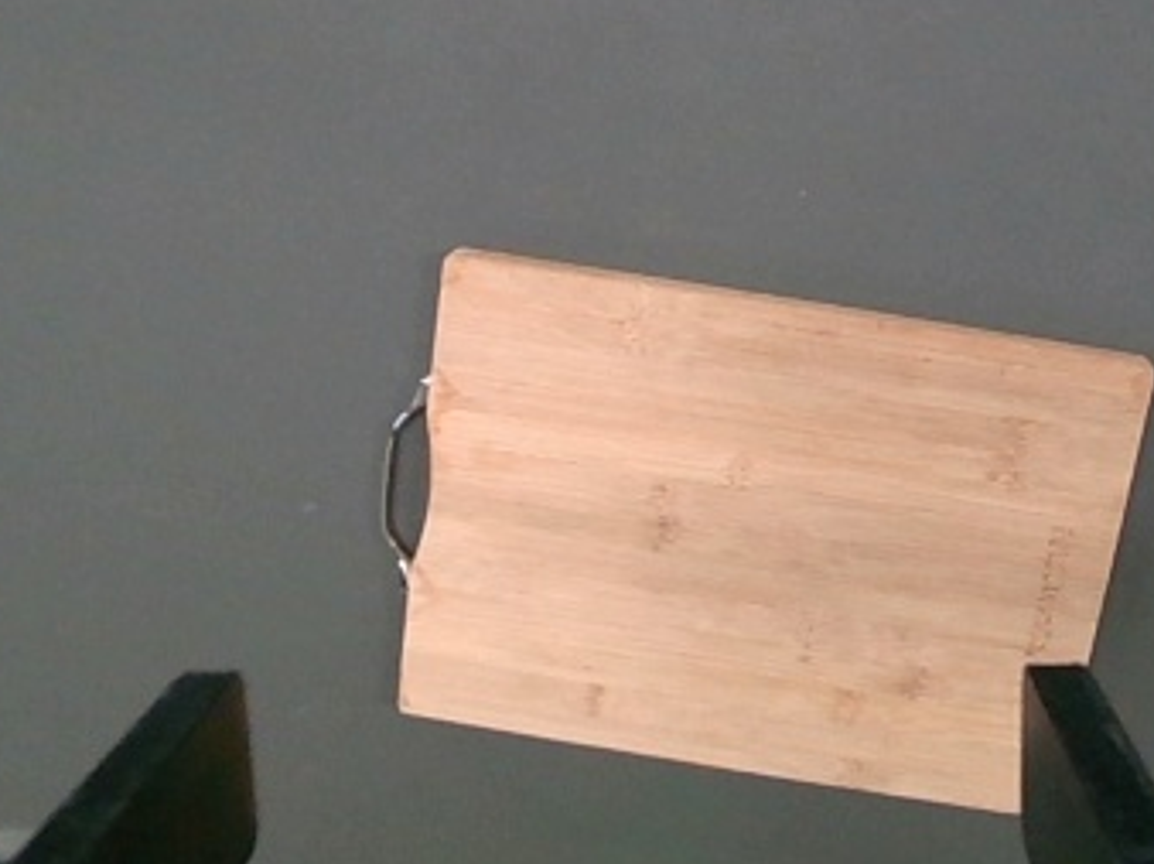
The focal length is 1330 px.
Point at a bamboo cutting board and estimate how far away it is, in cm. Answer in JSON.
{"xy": [749, 531], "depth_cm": 63.4}
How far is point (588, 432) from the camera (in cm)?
62.7
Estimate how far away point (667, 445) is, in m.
0.627
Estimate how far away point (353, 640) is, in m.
0.666
